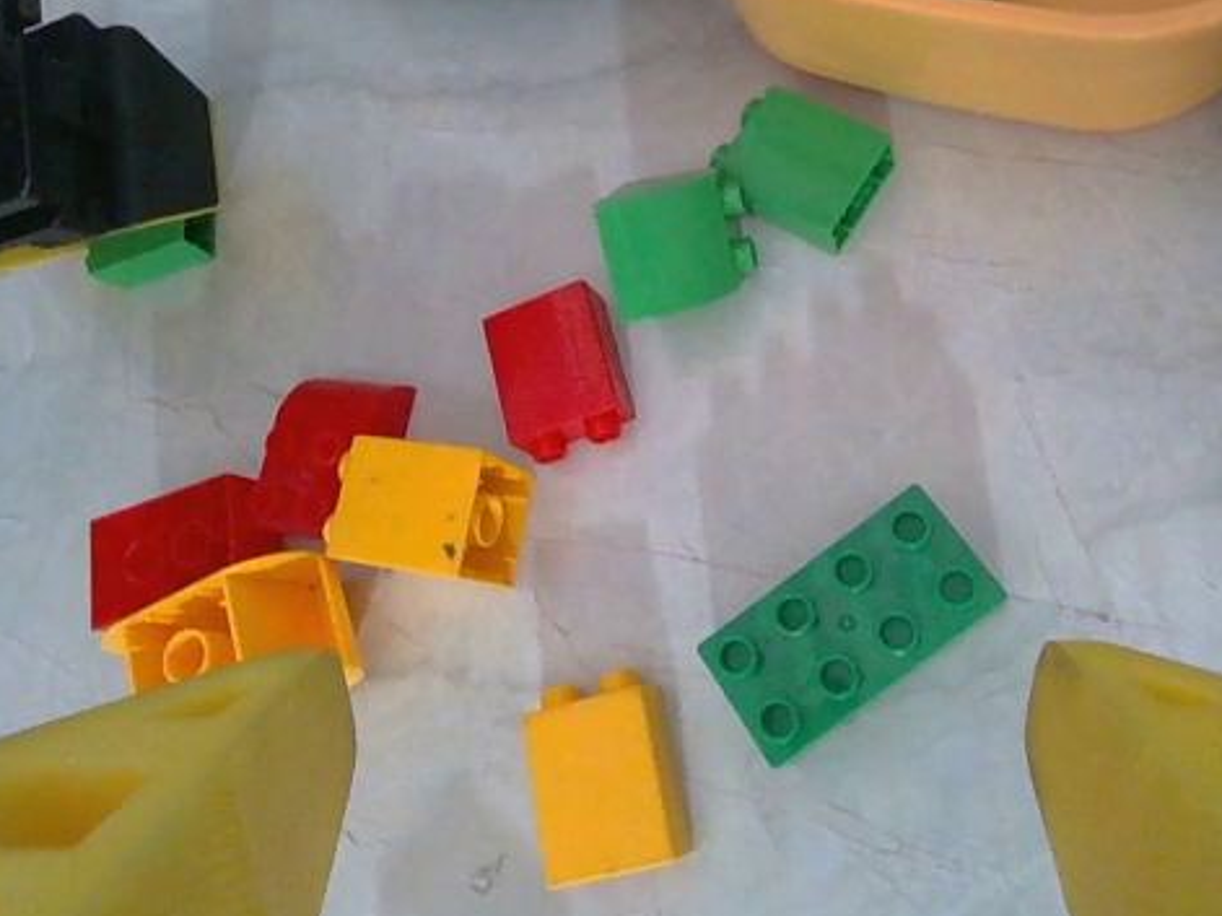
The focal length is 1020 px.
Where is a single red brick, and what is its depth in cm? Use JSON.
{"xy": [556, 367], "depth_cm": 27.1}
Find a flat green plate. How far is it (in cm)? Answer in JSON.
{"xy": [852, 616], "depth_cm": 22.4}
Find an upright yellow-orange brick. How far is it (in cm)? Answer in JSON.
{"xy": [605, 779], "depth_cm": 23.2}
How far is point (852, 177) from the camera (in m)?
0.265
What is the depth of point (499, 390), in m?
0.274
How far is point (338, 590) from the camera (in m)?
0.263
